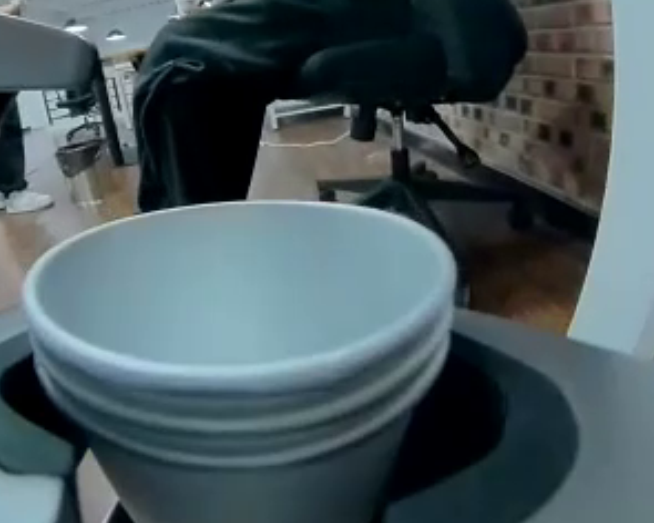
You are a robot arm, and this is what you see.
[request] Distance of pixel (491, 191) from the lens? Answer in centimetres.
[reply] Somewhere near 88.2 centimetres.
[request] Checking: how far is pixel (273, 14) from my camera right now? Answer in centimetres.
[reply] I'd say 44.8 centimetres.
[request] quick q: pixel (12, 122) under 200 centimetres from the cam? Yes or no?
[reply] Yes
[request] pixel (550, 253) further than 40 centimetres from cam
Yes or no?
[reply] Yes
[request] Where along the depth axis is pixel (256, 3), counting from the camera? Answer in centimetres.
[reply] Roughly 44.2 centimetres.
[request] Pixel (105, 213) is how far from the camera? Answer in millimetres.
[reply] 1236 millimetres or so.
